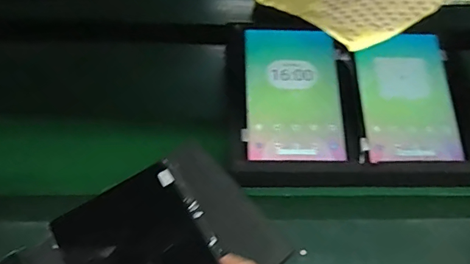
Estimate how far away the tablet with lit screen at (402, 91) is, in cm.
72.6
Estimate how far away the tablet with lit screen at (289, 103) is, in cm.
71.6
